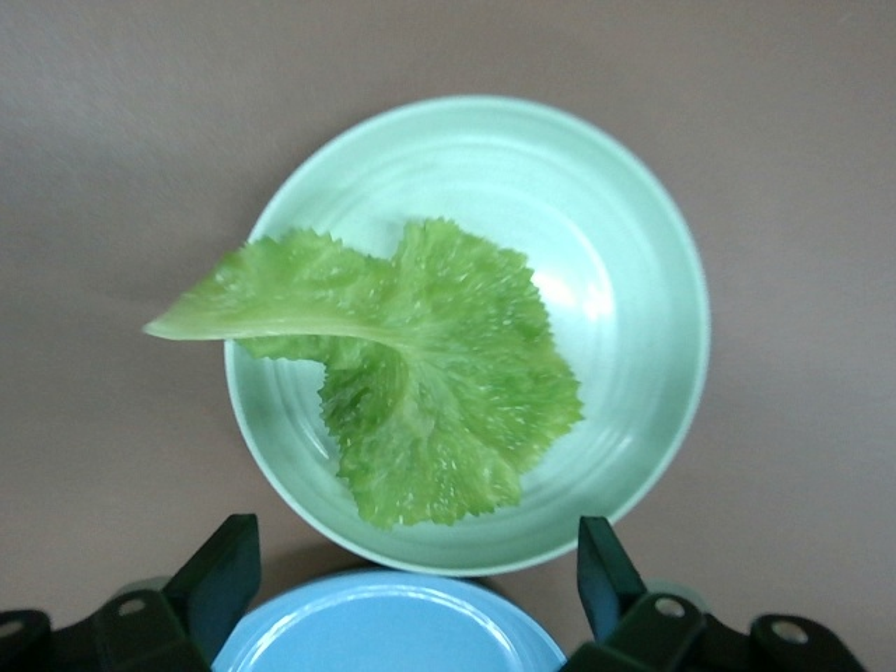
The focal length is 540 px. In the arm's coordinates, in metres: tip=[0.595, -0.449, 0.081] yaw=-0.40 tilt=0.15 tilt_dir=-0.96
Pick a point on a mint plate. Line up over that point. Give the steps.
Mint plate: at (629, 226)
Going straight down, the gripper lands at: (408, 466)
Gap right in the picture ~ 0.095 m
Gap up in the picture ~ 0.098 m
Picture right, in the arm's axes = (cos(yaw), sin(yaw)) = (cos(-0.40), sin(-0.40)) = (0.921, -0.389)
Picture up, in the arm's axes = (-sin(yaw), cos(yaw)) = (0.389, 0.921)
Move = gap right * picture right + gap up * picture up = 0.095 * (0.921, -0.389) + 0.098 * (0.389, 0.921) = (0.126, 0.053) m
Goal = tip + move = (0.595, -0.449) + (0.126, 0.053) = (0.721, -0.396) m
Distance to move = sqrt(0.126**2 + 0.053**2) = 0.137 m
Lined up to begin with (within 0.02 m)? 0.137 >= 0.02, so no
